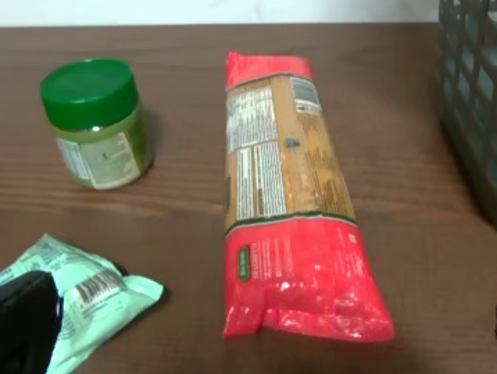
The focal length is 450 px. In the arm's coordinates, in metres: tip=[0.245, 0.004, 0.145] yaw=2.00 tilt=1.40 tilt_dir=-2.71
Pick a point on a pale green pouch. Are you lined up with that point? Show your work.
Pale green pouch: pixel (104, 296)
Spot straight below the gripper: below the image
Offset right in the image ≈ -0.094 m
Offset up in the image ≈ 0.087 m
Image right, in the arm's axes = (cos(yaw), sin(yaw)) = (cos(2.00), sin(2.00)) = (-0.416, 0.909)
Image up, in the arm's axes = (-sin(yaw), cos(yaw)) = (-0.909, -0.416)
Move = offset right × image right + offset up × image up = -0.094 × (-0.416, 0.909) + 0.087 × (-0.909, -0.416) = (-0.040, -0.122) m
New position = tip + move = (0.245, 0.004) + (-0.040, -0.122) = (0.205, -0.118) m
Distance to move = √((-0.040)² + (-0.122)²) = 0.128 m
Lined up (within 0.02 m)? 0.128 ≥ 0.02, so no
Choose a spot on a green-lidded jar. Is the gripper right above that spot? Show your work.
Green-lidded jar: pixel (89, 89)
Spot straight below the gripper: below the image
Offset right in the image ≈ -0.135 m
Offset up in the image ≈ 0.220 m
Image right, in the arm's axes = (cos(yaw), sin(yaw)) = (cos(2.00), sin(2.00)) = (-0.416, 0.909)
Image up, in the arm's axes = (-sin(yaw), cos(yaw)) = (-0.909, -0.416)
Move = offset right × image right + offset up × image up = -0.135 × (-0.416, 0.909) + 0.220 × (-0.909, -0.416) = (-0.144, -0.214) m
New position = tip + move = (0.245, 0.004) + (-0.144, -0.214) = (0.101, -0.210) m
Distance to move = √((-0.144)² + (-0.214)²) = 0.258 m
Lined up (within 0.02 m)? 0.258 ≥ 0.02, so no
